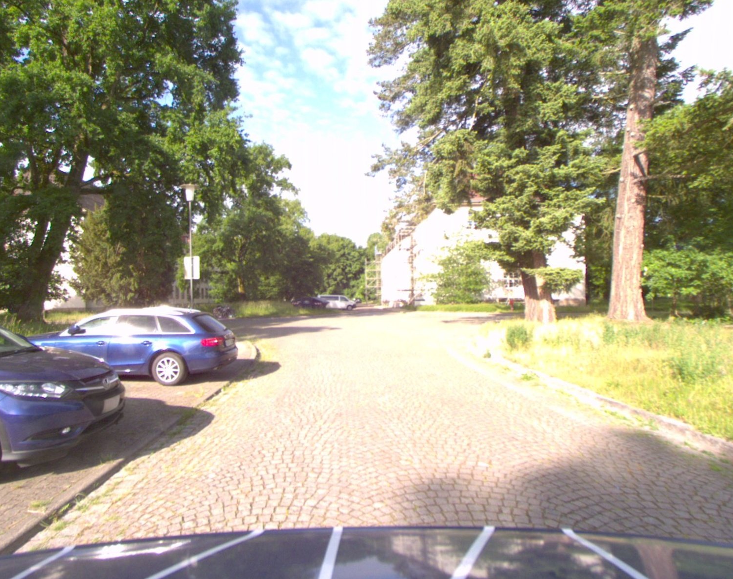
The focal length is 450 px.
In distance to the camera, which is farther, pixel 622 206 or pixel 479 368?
pixel 622 206

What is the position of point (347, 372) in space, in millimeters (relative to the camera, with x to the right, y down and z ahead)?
(-461, 1899, 10204)

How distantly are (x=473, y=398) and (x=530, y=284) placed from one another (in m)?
12.0

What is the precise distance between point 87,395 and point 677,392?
772cm

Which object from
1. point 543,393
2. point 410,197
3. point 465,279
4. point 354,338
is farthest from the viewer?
point 465,279

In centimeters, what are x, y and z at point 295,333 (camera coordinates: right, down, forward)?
(-339, 208, 2092)

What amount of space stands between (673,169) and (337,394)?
41.4ft

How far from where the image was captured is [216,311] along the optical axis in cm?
4311

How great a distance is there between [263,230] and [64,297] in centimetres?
2370

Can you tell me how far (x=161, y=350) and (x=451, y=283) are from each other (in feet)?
130

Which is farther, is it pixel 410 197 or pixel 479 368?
pixel 410 197

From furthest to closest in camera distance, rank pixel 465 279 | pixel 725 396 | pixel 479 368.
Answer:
1. pixel 465 279
2. pixel 479 368
3. pixel 725 396

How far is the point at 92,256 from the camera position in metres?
41.3

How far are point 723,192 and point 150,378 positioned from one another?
19527 millimetres

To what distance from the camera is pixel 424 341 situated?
16898 millimetres

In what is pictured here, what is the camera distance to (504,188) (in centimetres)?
1589

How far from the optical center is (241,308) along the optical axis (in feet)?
153

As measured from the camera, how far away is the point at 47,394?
389 cm

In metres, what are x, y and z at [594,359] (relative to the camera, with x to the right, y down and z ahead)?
(4.61, 1.44, 9.39)

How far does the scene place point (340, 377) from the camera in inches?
378

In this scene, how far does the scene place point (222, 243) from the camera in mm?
55112

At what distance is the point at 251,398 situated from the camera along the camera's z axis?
7.81m

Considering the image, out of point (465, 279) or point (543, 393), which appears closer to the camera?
point (543, 393)
